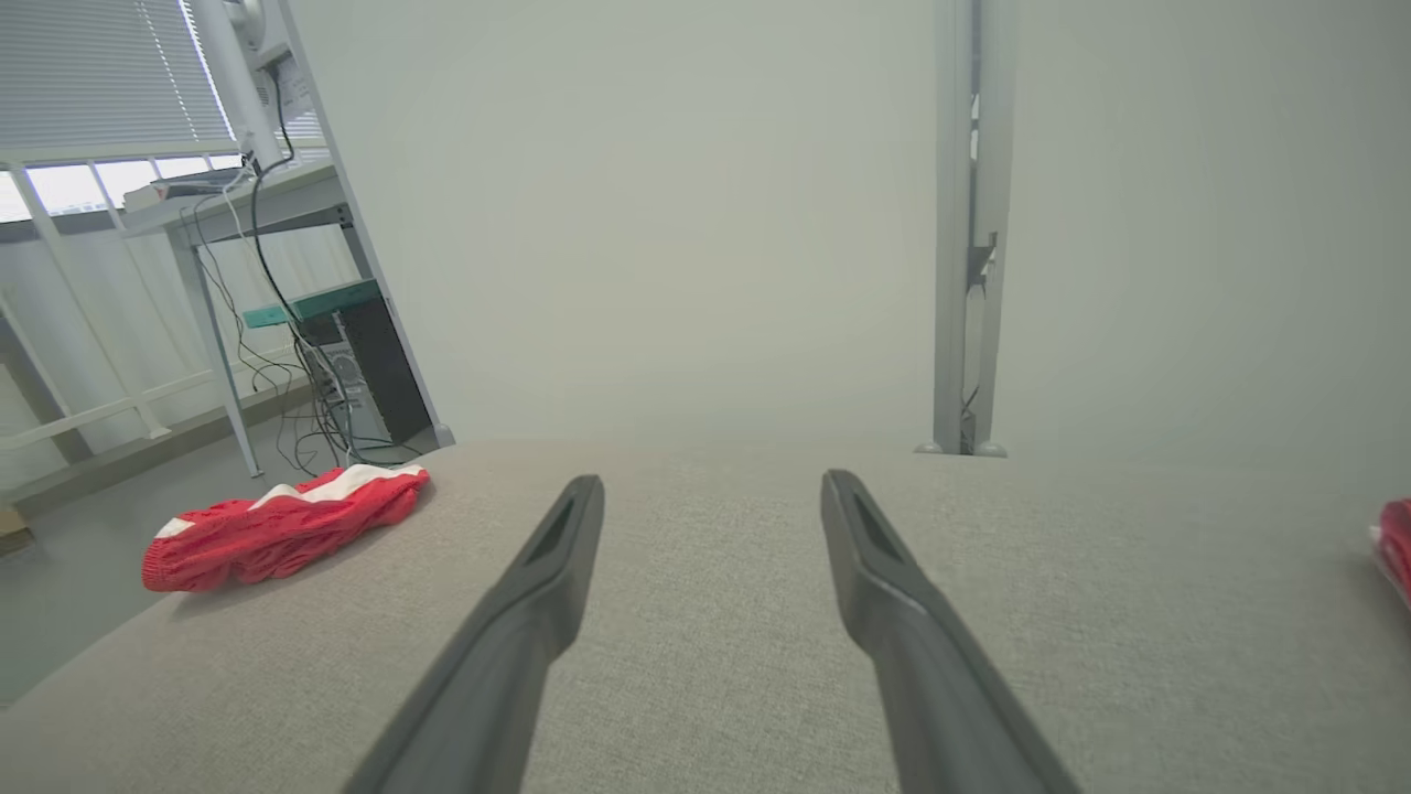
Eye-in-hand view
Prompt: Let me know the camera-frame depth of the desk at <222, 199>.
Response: 114.8 centimetres

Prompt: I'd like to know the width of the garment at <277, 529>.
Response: 6.7 centimetres

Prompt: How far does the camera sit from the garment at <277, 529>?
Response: 38.6 centimetres

